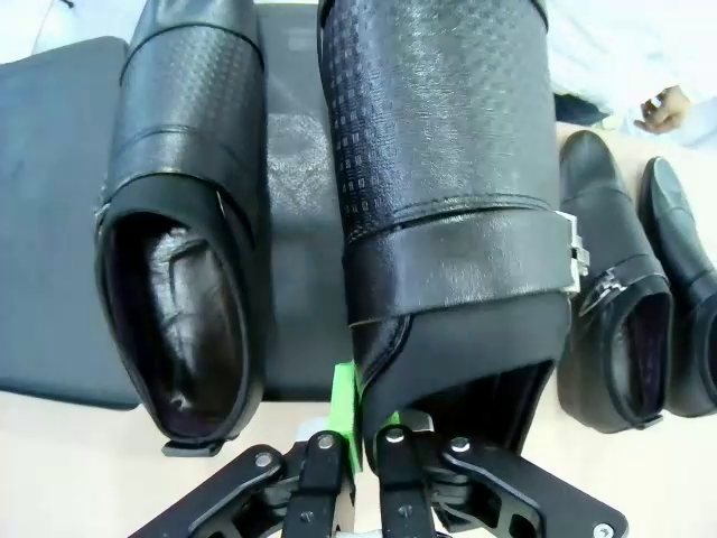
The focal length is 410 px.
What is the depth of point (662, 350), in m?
0.263
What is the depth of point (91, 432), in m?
0.286
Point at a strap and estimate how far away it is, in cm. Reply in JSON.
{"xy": [484, 257], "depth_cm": 8.6}
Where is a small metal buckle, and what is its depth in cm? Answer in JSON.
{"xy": [576, 266], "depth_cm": 9.5}
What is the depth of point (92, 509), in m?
0.278
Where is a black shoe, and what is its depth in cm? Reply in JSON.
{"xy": [613, 364], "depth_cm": 26.3}
